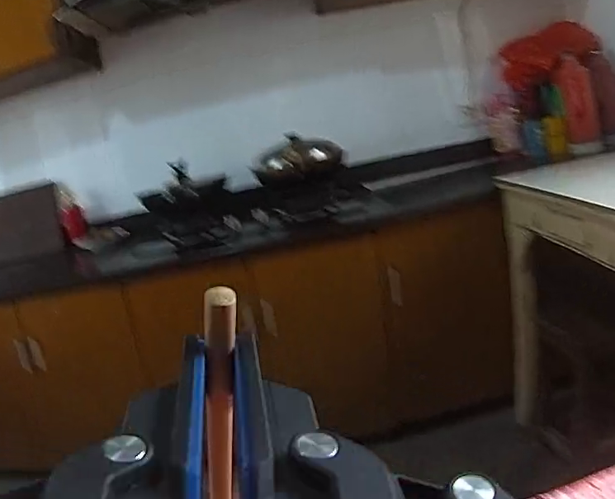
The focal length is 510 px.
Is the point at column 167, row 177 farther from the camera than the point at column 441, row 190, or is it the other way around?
point at column 167, row 177

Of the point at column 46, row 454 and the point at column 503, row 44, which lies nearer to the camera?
point at column 46, row 454

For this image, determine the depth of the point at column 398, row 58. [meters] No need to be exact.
1.9

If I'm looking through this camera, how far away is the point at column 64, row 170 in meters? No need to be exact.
1.9

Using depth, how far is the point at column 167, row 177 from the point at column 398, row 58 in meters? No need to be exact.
1.0

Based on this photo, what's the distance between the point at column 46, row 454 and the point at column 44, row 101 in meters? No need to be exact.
1.4

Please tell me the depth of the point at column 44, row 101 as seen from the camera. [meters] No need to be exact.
1.8

